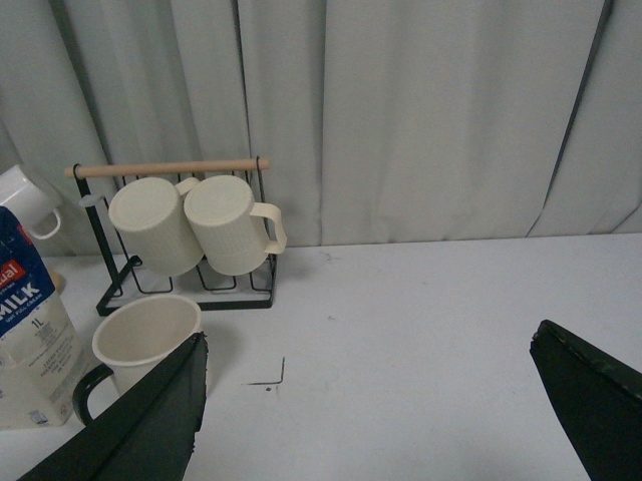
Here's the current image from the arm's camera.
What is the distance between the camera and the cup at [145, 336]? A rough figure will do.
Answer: That's 0.40 m.
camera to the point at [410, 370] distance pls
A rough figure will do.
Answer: Roughly 0.42 m from the viewpoint.
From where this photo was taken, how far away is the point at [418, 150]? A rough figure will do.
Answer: Close to 0.55 m.
